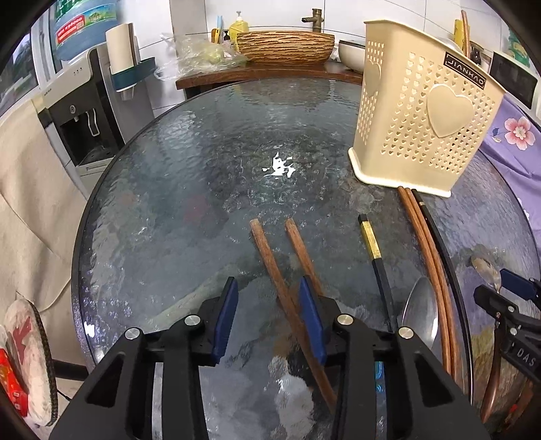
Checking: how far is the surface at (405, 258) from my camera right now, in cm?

13.8 cm

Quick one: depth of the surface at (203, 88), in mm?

603 mm

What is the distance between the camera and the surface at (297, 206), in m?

0.171 m

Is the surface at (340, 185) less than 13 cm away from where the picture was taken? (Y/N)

N

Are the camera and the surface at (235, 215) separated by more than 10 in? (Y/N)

N

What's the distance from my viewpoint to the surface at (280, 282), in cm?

13.0 cm

